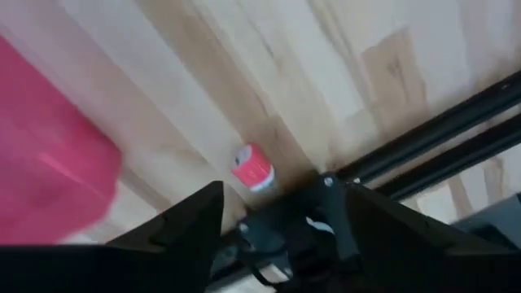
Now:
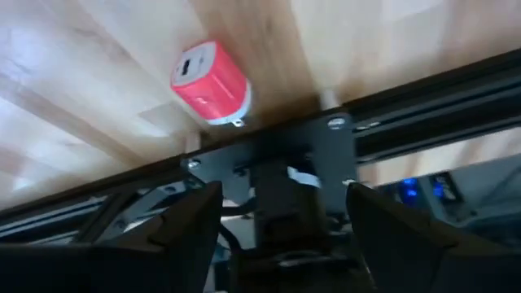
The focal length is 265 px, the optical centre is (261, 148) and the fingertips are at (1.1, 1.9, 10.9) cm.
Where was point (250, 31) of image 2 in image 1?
[267, 139]
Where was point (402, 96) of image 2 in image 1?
[369, 159]
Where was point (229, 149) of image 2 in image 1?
[267, 213]
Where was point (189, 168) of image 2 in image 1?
[241, 232]
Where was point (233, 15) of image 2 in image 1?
[257, 133]
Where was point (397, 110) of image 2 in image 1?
[369, 167]
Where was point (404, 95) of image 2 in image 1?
[370, 158]
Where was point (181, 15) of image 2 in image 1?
[232, 135]
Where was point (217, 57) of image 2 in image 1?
[252, 152]
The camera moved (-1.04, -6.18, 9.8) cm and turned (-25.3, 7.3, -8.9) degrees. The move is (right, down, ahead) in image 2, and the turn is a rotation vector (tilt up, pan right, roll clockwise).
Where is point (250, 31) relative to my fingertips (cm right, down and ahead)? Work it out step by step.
Match in image 1: (267, 139)
Lens distortion: small
With the camera's turn undone = (267, 139) rotated by (25.3, -7.3, 8.9) degrees = (243, 10)
Shift in y = 10 − 31 = -21 px
Pixels from centre = 10 − 148 = -138 px
Depth = (focal length × move down − pixels from centre × move ahead) / shift = (265 × (-6.18) − (-138) × 9.8) / (-21) = (-1637.7 − (-1352.4)) / (-21) = -285.3 / (-21) = 13.6 cm
Right of the camera = (x − centre x) × depth / focal length = (250 − 261) × 13.6 / 265 = -0.6 cm
Down from the camera = (y − centre y) × depth / focal length = (31 − 148) × 13.6 / 265 = -6.0 cm
From the fingertips = (right, down, depth) − fingertips = (-0.6, -6.0, 13.6) − (1.1, 1.9, 10.9) = (-1.7, -7.9, 2.7) cm
Would closing now pinch that exact spot? no
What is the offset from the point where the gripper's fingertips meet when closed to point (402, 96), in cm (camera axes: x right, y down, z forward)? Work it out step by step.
Match in image 1: (369, 159)
Lens distortion: small
With the camera's turn undone = (369, 159) rotated by (25.3, -7.3, 8.9) degrees = (343, 54)
Shift in x = 343 − 402 = -59 px
Pixels from centre = 343 − 261 = 82 px
Depth = (focal length × move right − pixels from centre × move ahead) / shift = (265 × (-1.04) − 82 × 9.8) / (-59) = (-275.6 − 803.6) / (-59) = -1079.2 / (-59) = 18.3 cm
Right of the camera = (x − centre x) × depth / focal length = (402 − 261) × 18.3 / 265 = 9.7 cm
Down from the camera = (y − centre y) × depth / focal length = (96 − 148) × 18.3 / 265 = -3.6 cm
From the fingertips = (right, down, depth) − fingertips = (9.7, -3.6, 18.3) − (1.1, 1.9, 10.9) = (8.6, -5.5, 7.4) cm
Would closing now pinch that exact spot? no
